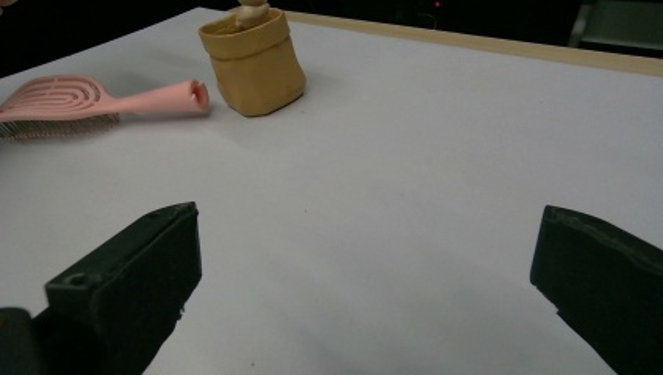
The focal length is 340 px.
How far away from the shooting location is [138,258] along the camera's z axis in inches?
2.49

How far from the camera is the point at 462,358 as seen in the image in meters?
0.15

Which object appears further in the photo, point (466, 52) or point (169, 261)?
point (466, 52)

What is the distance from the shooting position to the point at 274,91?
31.3cm

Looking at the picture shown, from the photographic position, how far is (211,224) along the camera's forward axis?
0.23m

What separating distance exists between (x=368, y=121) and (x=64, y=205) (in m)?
0.25

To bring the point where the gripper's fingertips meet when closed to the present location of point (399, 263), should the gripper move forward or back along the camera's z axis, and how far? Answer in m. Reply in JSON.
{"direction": "forward", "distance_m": 0.074}

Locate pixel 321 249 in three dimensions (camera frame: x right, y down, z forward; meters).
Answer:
(-0.006, 0.036, 0.200)

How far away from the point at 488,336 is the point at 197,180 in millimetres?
220

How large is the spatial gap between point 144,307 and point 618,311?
0.09 m

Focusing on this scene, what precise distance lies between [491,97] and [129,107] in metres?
0.34

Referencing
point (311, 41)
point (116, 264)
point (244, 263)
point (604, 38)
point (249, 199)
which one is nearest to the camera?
point (116, 264)

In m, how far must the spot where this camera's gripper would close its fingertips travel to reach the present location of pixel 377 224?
0.10

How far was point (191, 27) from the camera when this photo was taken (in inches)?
22.71

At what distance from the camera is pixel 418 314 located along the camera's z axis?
0.16 meters

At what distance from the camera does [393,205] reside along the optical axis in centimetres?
21.8

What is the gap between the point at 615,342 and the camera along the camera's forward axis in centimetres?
6.8

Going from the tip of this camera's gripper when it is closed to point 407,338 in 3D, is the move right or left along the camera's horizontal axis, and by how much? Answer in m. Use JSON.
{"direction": "right", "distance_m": 0.026}

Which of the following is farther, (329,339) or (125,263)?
(329,339)

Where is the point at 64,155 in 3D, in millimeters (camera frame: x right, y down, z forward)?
(-253, -30, 320)

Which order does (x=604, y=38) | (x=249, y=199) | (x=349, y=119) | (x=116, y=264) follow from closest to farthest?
(x=116, y=264), (x=249, y=199), (x=349, y=119), (x=604, y=38)

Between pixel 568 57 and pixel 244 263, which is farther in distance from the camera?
pixel 568 57

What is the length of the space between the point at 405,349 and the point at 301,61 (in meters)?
0.35

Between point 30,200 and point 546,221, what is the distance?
35.3 centimetres

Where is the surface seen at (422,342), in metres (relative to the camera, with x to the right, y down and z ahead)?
(0.042, 0.071, 0.154)

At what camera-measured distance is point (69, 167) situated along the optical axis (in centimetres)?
30.2

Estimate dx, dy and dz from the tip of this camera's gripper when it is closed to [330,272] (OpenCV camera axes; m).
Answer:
(-0.009, 0.041, 0.076)
